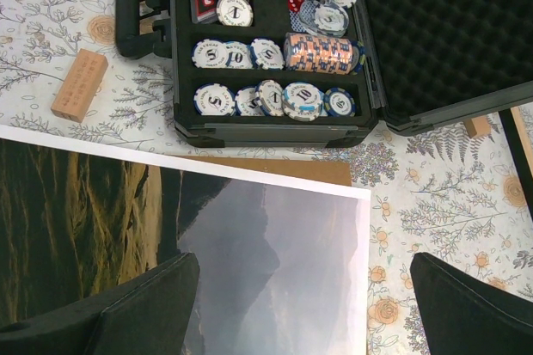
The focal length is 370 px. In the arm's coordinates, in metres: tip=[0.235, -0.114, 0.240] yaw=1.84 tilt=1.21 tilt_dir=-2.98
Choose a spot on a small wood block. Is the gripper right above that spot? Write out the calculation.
Small wood block: pixel (83, 79)
Spot straight below the gripper: (247, 300)
Gap right in the image ≈ -0.177 m
Gap up in the image ≈ 0.210 m
Image right, in the arm's axes = (cos(yaw), sin(yaw)) = (cos(1.84), sin(1.84)) = (-0.266, 0.964)
Image up, in the arm's axes = (-sin(yaw), cos(yaw)) = (-0.964, -0.266)
Move = gap right · image right + gap up · image up = -0.177 · (-0.266, 0.964) + 0.210 · (-0.964, -0.266) = (-0.155, -0.226) m
Target = tip + move = (0.235, -0.114) + (-0.155, -0.226) = (0.080, -0.340) m
Distance to move = √((-0.155)² + (-0.226)²) = 0.274 m
Lined up (within 0.02 m)? 0.274 ≥ 0.02, so no
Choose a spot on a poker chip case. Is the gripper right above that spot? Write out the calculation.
Poker chip case: pixel (468, 58)
Spot straight below the gripper: (247, 300)
Gap right in the image ≈ 0.204 m
Gap up in the image ≈ 0.244 m
Image right, in the arm's axes = (cos(yaw), sin(yaw)) = (cos(1.84), sin(1.84)) = (-0.266, 0.964)
Image up, in the arm's axes = (-sin(yaw), cos(yaw)) = (-0.964, -0.266)
Move = gap right · image right + gap up · image up = 0.204 · (-0.266, 0.964) + 0.244 · (-0.964, -0.266) = (-0.289, 0.132) m
Target = tip + move = (0.235, -0.114) + (-0.289, 0.132) = (-0.054, 0.018) m
Distance to move = √((-0.289)² + 0.132²) = 0.318 m
Lined up (within 0.02 m)? 0.318 ≥ 0.02, so no
